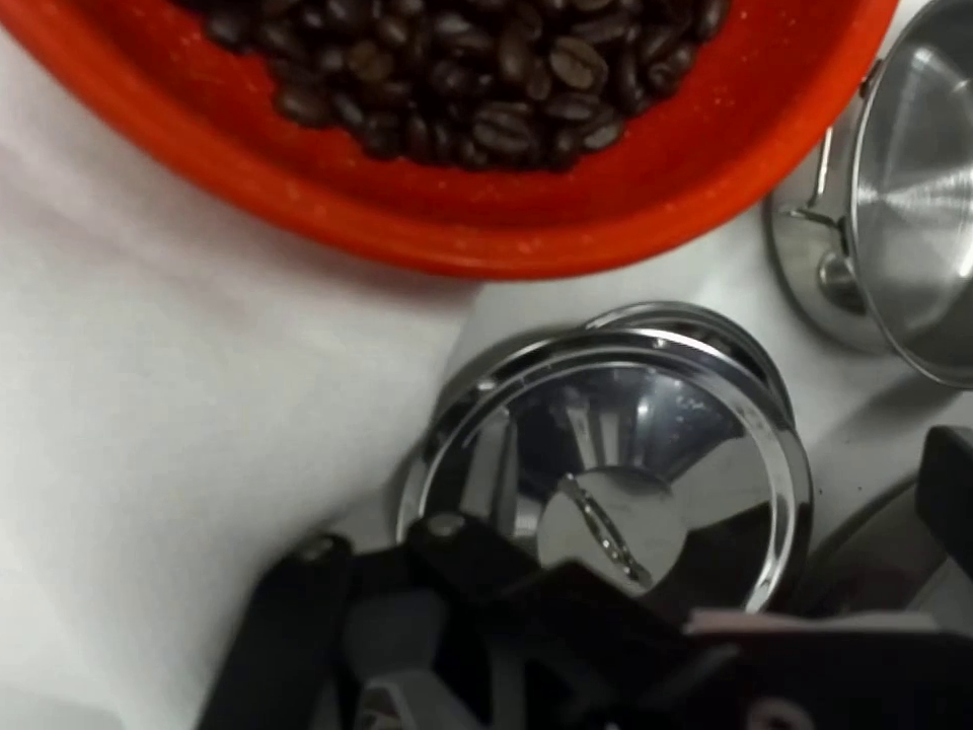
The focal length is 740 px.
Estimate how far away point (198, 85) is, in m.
0.117
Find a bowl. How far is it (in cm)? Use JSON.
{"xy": [440, 221], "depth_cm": 11.3}
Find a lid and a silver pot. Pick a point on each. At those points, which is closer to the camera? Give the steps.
Lid: pixel (616, 447), depth ~ 17.6 cm
Silver pot: pixel (959, 282), depth ~ 22.6 cm
Compare the depths: 17.6 < 22.6
Answer: lid
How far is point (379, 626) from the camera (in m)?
0.112
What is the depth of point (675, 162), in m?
0.143
